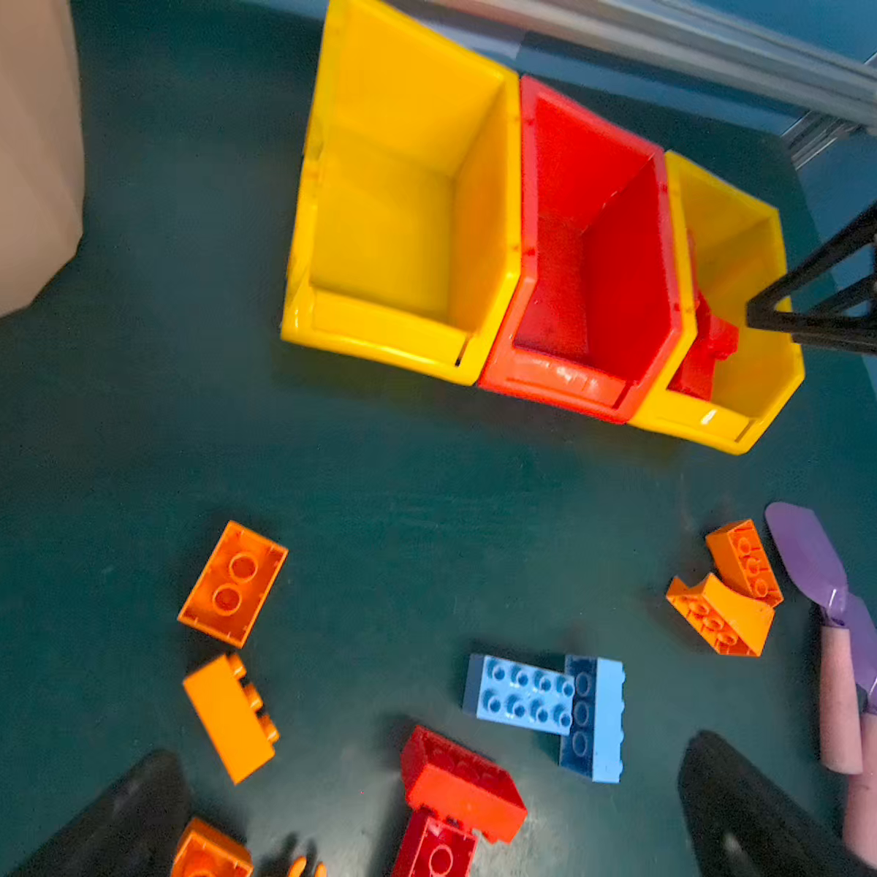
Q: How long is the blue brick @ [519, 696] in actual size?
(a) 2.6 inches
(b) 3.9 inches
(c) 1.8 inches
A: (a)
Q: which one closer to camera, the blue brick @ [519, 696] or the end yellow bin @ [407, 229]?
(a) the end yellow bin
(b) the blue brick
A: (b)
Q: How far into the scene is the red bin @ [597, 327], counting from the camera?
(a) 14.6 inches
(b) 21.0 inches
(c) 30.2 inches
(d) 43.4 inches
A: (a)
